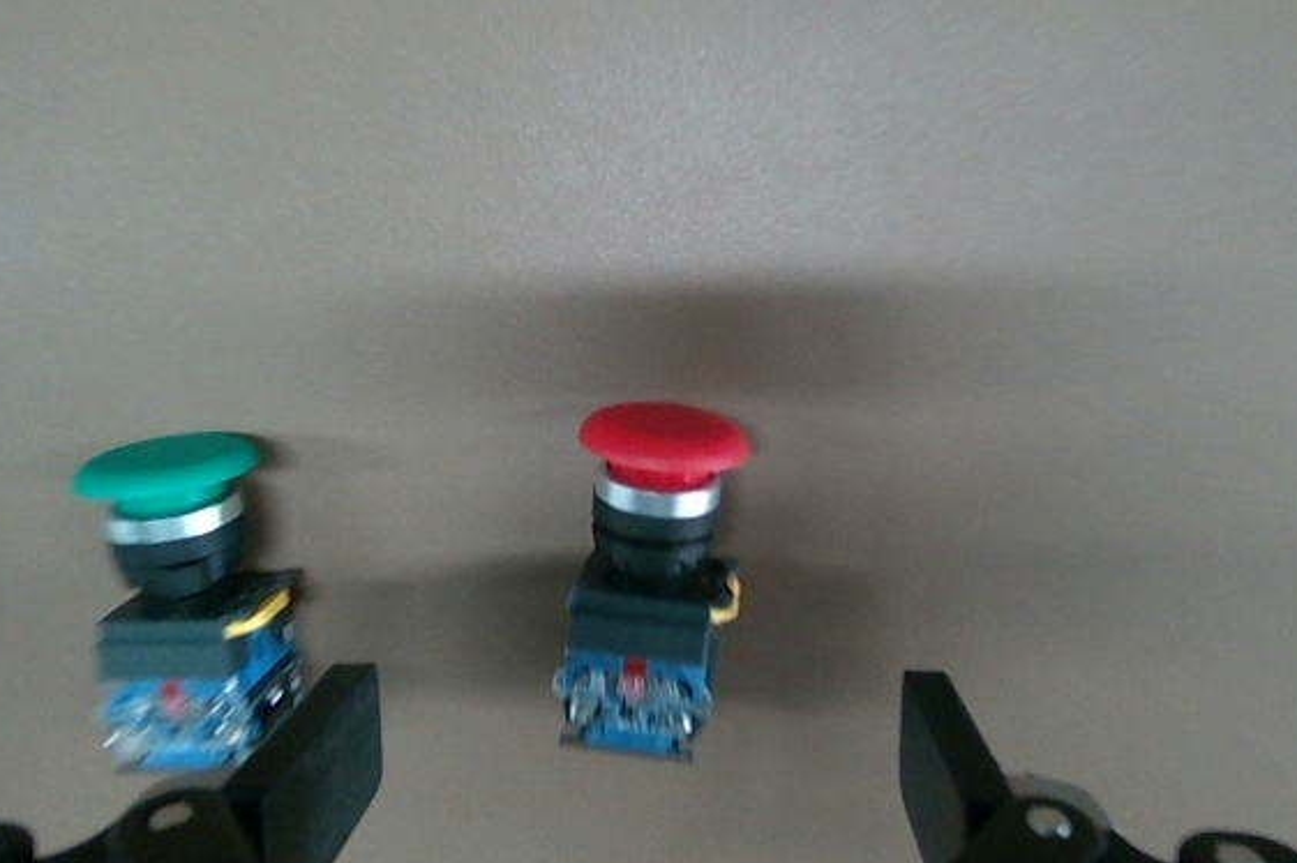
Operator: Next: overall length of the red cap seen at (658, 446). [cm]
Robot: About 3.8 cm.
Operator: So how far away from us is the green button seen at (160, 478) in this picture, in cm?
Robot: The green button seen at (160, 478) sits about 20.2 cm away.
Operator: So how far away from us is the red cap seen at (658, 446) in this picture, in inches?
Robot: Around 7.8 in.
